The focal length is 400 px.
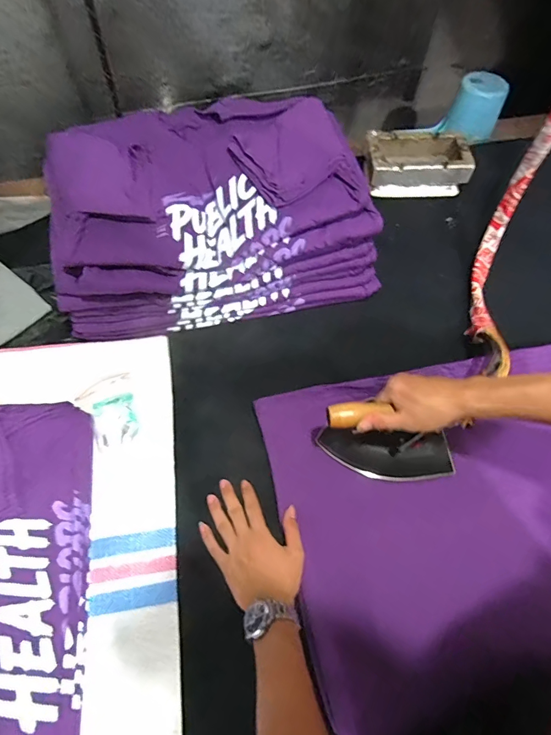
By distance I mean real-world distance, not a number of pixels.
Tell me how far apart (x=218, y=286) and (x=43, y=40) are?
0.806 m

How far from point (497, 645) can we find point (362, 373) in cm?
42.5

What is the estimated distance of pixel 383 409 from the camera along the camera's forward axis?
52.7cm

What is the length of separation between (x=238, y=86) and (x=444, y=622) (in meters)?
1.308

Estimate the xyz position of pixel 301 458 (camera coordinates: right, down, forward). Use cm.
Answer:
(4.0, 14.1, 61.8)

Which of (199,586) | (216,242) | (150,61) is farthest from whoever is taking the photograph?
(150,61)

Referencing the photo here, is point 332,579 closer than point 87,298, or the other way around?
point 332,579

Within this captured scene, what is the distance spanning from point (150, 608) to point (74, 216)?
563 millimetres

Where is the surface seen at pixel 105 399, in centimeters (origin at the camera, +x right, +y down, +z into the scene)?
(-27.8, 5.3, 65.1)

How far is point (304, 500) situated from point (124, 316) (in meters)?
0.422

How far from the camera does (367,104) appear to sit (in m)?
1.261

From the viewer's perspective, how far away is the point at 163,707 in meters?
0.483

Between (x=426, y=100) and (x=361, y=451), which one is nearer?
(x=361, y=451)

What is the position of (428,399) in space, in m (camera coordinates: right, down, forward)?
(0.194, 0.040, 0.505)

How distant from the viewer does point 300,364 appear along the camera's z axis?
2.273 feet

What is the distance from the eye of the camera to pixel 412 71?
123.0cm

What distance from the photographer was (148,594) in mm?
533

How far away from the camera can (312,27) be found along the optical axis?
1.042 m

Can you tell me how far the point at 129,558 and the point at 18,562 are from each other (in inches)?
5.26

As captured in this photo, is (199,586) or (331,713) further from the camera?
(199,586)

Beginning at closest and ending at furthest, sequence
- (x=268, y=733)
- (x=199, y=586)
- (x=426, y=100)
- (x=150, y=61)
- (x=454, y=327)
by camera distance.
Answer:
(x=268, y=733), (x=199, y=586), (x=454, y=327), (x=150, y=61), (x=426, y=100)

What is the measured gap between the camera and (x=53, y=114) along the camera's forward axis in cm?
107.1

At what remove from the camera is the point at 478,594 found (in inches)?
21.09
